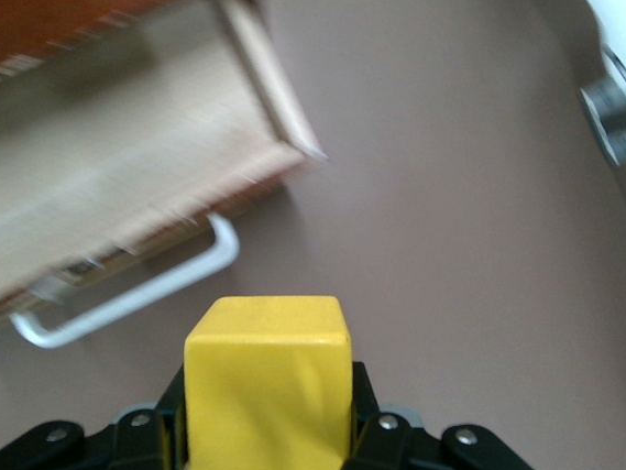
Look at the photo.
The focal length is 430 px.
Looking through the camera, the spot at 592,305 is about 48.8 cm away.
In camera coordinates, the spot at 122,247 has a depth of 27.7 cm.
The spot at 501,425 sits 48.3 cm from the camera.
Seen from the camera, of the spot at 321,424 and the spot at 479,107 the further one is the spot at 479,107.
The depth at the spot at 425,35 is 46.5 cm.
In camera coordinates, the spot at 486,111 has a depth of 47.2 cm.
Straight-line distance, the spot at 486,111 to the spot at 425,35: 10.8 cm.
